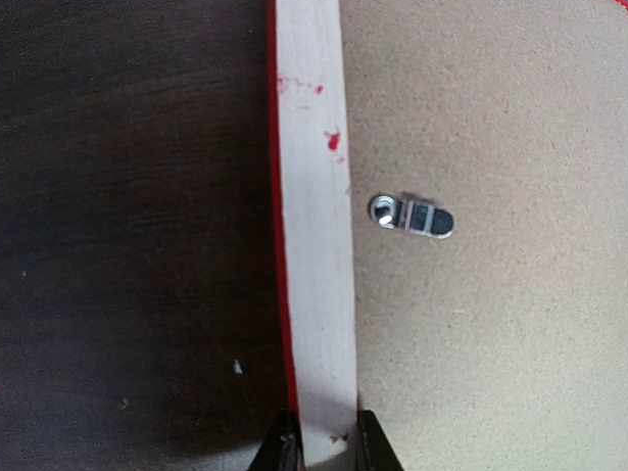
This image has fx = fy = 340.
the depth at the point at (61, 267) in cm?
That's 8.0 cm.

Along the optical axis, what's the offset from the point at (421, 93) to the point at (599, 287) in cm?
Approximately 2.1 cm.

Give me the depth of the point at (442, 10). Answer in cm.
That's 9.3 cm.

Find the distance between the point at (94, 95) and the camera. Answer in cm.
Somewhere near 7.8 cm.

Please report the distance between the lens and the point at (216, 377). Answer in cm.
About 9.2 cm.

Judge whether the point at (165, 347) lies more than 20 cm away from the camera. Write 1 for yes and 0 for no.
0

